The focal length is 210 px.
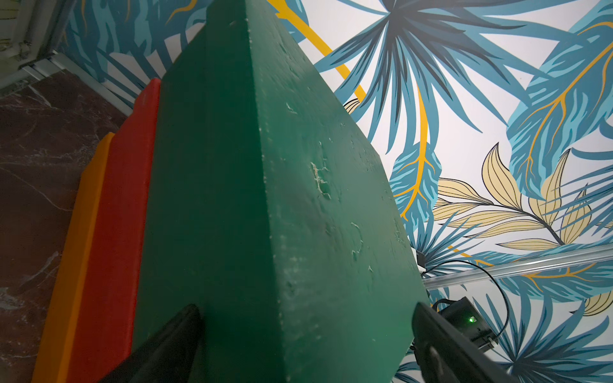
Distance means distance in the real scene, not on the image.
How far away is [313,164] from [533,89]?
495mm

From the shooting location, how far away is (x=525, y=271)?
0.752 m

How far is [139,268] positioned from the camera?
139 millimetres

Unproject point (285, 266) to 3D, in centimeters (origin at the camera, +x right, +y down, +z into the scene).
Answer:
(-0.8, 2.8, 8.5)

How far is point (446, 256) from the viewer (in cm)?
78.2

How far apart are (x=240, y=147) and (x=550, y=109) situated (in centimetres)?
59.4

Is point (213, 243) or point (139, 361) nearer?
point (139, 361)

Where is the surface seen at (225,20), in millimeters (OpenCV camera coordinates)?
(-55, -108, 145)

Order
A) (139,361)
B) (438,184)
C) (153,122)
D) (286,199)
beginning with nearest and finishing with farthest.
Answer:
(139,361)
(286,199)
(153,122)
(438,184)

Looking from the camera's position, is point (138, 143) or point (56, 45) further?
point (56, 45)

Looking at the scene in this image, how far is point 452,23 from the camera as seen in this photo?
321mm

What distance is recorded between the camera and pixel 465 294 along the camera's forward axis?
2.686ft

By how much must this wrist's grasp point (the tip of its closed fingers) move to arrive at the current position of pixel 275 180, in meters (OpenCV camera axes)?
(-0.014, -0.055, 0.003)

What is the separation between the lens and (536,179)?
0.525 metres

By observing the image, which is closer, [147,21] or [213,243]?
[213,243]

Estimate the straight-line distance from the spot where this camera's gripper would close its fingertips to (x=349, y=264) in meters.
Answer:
0.049

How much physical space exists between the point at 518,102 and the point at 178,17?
60.5 cm

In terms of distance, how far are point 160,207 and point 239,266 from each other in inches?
3.48

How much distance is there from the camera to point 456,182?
21.40 inches

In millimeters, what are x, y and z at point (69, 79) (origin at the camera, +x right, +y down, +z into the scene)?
(-385, -169, 348)

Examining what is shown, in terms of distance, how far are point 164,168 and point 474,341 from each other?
491mm

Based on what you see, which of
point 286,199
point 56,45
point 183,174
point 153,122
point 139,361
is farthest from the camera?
point 56,45

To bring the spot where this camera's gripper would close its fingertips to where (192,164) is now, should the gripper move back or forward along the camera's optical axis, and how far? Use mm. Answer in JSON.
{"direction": "forward", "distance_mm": 35}

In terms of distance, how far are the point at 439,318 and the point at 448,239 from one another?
0.763 m

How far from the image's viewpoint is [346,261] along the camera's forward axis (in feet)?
0.434

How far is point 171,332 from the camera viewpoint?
0.077m

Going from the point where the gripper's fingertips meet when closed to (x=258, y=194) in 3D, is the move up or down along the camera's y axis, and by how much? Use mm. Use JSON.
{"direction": "up", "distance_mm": 49}
